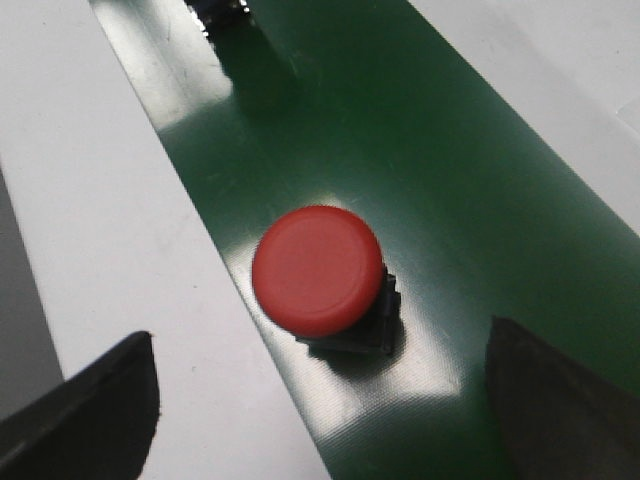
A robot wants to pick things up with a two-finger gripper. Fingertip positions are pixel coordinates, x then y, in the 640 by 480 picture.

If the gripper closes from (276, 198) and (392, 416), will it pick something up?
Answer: Yes

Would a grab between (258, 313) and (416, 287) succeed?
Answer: Yes

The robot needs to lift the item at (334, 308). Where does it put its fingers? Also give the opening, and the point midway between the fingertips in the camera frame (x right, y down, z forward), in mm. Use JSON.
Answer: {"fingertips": [[259, 350], [408, 236]], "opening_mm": 59, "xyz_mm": [6, 20, 154]}

